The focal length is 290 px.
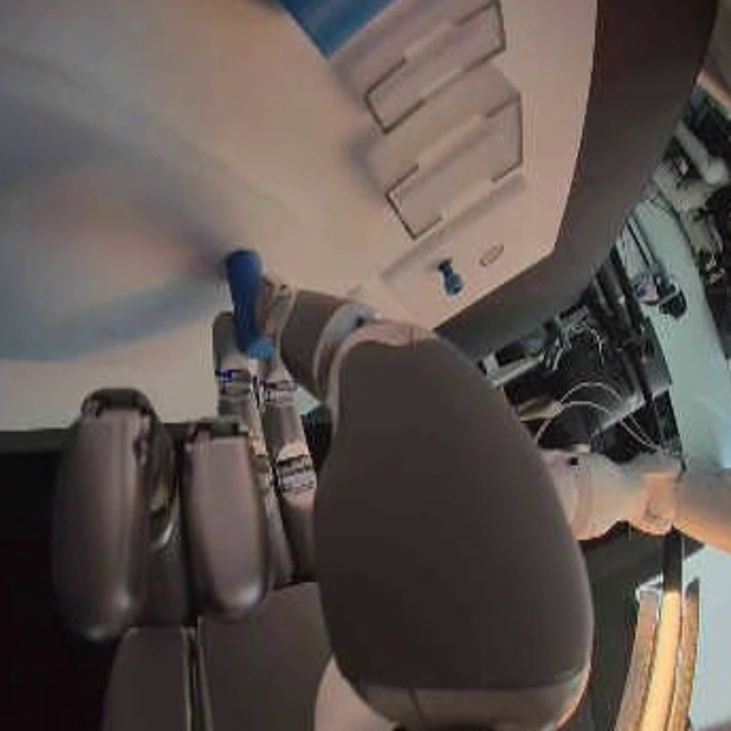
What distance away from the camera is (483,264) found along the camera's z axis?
9.66 inches

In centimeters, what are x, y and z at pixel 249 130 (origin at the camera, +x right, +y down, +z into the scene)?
(-4.1, -7.0, 8.9)

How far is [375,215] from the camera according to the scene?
0.510ft

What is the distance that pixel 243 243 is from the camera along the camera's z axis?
0.428ft

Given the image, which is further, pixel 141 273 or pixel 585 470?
pixel 585 470

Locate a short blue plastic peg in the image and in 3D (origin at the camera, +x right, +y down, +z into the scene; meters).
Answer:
(241, 294), at (-0.056, -0.027, 0.123)

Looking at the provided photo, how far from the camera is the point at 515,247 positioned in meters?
0.247

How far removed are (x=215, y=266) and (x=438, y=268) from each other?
159 millimetres

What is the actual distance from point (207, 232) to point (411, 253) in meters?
0.133

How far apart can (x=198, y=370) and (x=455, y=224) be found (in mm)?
206

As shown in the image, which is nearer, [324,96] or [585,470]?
[324,96]

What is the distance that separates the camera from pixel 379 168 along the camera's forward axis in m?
0.127

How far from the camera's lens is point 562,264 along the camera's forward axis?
0.349m

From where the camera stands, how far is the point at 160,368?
0.565 feet

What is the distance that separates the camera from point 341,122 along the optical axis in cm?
10.2

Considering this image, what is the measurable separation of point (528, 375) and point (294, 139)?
174.0cm

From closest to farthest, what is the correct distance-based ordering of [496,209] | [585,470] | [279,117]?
1. [279,117]
2. [496,209]
3. [585,470]

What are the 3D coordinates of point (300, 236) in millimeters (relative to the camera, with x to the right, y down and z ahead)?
(-33, -55, 145)
